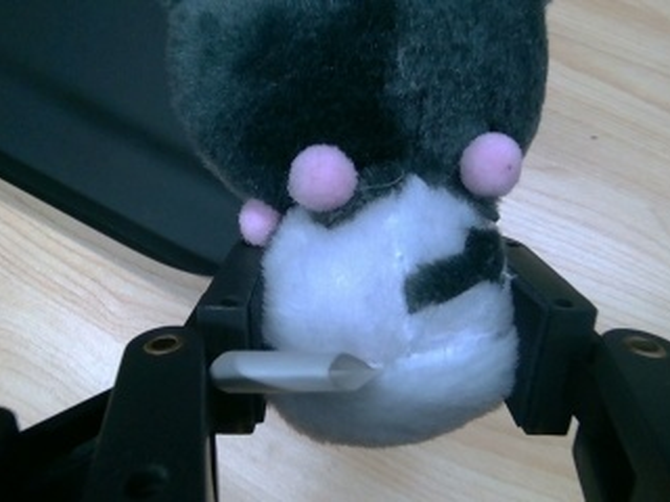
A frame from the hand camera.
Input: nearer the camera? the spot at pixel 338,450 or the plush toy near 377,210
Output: It looks like the plush toy near 377,210 is nearer.
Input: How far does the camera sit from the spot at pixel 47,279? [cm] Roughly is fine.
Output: About 24 centimetres from the camera.
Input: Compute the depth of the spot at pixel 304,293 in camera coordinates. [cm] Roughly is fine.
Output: The spot at pixel 304,293 sits about 8 centimetres away.
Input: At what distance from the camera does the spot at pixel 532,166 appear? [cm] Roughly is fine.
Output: I'd say 23 centimetres.
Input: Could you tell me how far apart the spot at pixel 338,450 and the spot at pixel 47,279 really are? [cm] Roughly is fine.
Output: Best guess: 17 centimetres.
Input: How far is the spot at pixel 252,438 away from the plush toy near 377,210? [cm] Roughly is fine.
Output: About 18 centimetres.
